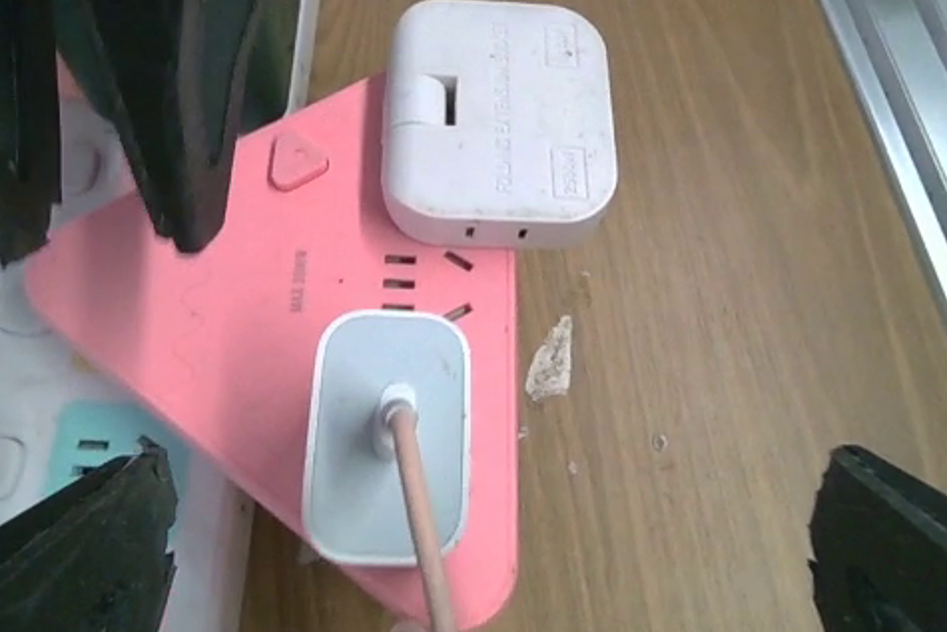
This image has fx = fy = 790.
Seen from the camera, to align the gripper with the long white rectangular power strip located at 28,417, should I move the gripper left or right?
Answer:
left
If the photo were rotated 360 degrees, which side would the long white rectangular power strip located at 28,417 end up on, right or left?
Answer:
left
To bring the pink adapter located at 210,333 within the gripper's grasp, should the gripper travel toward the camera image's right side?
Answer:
no
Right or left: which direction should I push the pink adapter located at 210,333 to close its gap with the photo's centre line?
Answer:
right
